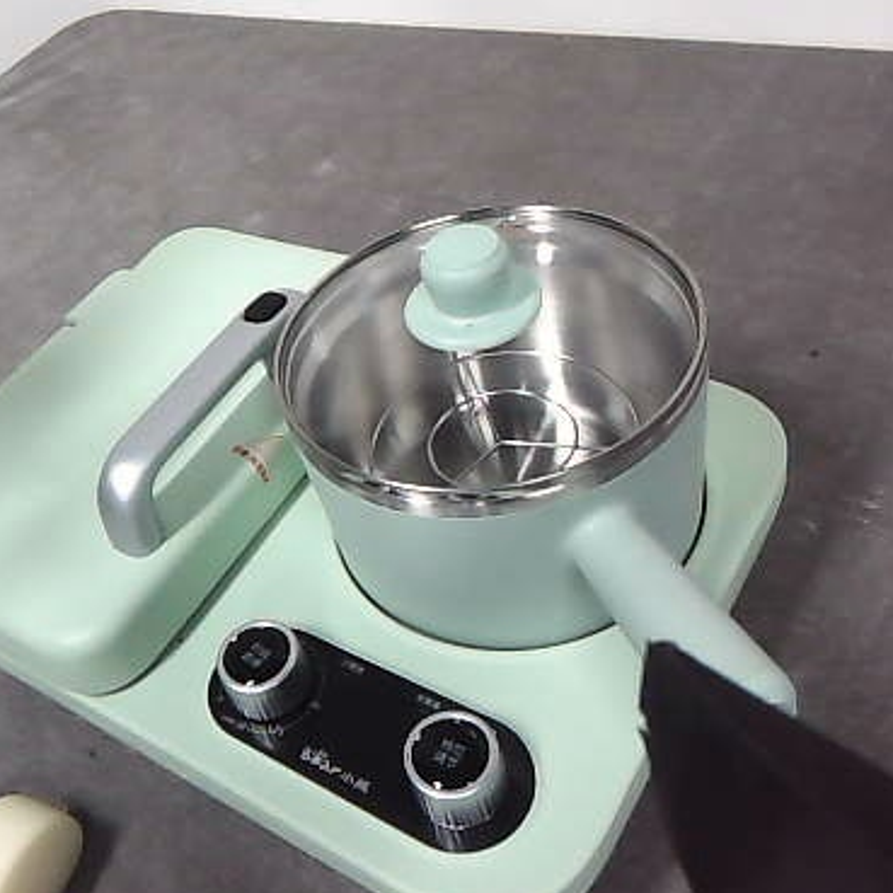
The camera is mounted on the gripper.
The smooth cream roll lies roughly 346 millimetres from the fingertips.
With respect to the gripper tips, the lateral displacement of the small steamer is 75 millimetres right.
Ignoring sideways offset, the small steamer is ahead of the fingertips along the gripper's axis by 222 millimetres.
